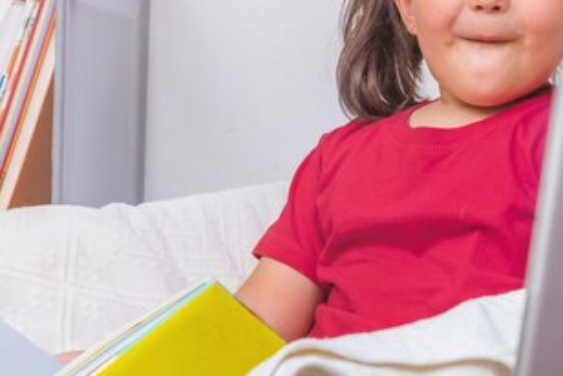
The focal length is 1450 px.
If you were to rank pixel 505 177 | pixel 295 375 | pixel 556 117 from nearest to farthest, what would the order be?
pixel 556 117 → pixel 295 375 → pixel 505 177

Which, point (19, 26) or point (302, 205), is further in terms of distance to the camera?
point (19, 26)

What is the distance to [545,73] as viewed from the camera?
1.44 m

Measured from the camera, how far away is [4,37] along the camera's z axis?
1976 mm

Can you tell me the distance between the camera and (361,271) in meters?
1.40

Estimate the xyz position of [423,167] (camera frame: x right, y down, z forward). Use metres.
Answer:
(0.14, -0.02, 1.43)

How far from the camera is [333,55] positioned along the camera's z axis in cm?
210

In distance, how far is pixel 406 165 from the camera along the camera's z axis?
1.44m

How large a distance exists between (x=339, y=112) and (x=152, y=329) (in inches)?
47.7

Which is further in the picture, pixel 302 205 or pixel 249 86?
pixel 249 86

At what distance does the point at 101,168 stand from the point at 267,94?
29 cm

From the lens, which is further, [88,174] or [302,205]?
[88,174]

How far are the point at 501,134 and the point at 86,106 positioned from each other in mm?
710

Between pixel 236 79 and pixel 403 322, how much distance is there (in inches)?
34.3

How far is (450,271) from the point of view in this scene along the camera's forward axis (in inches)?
52.7

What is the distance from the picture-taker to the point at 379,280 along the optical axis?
138 cm

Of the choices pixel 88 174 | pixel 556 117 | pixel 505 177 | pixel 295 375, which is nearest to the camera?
pixel 556 117

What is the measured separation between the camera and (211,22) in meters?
2.15

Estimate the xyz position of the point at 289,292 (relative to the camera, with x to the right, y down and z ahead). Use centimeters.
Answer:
(1, 11, 150)

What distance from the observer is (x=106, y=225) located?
1.57 meters

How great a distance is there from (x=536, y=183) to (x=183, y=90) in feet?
2.91

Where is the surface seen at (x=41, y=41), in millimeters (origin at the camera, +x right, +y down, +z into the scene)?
(-316, -194, 1940)

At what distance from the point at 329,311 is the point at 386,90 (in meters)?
0.37
